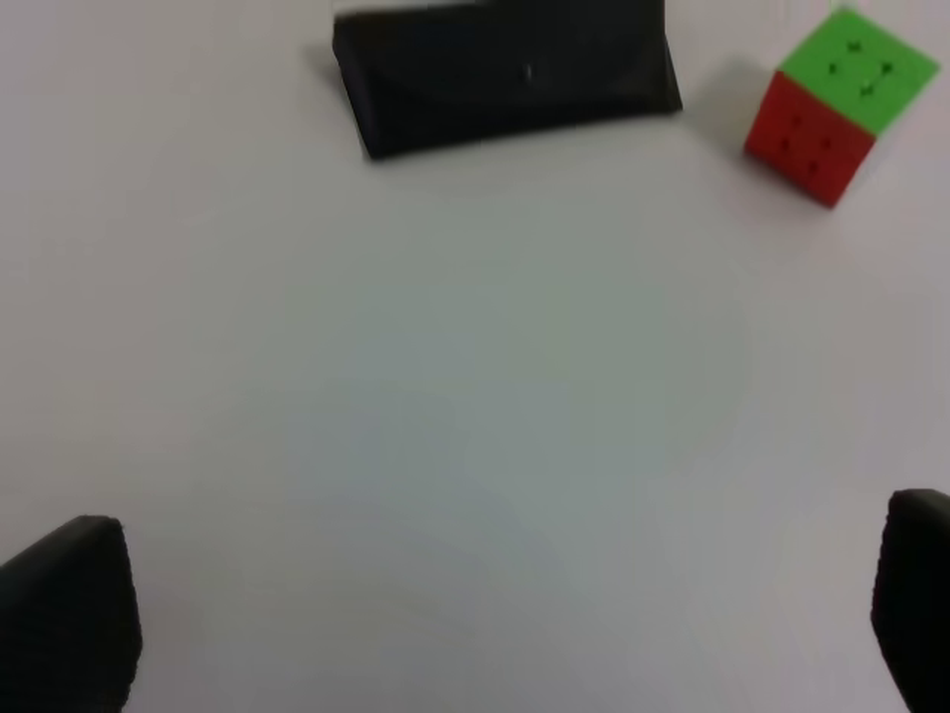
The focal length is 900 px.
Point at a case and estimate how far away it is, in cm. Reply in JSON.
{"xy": [506, 76], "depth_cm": 40.6}
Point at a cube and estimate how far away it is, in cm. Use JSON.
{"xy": [840, 100], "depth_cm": 36.3}
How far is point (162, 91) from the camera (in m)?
0.42
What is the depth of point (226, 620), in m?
0.32
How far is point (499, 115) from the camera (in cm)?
40.8
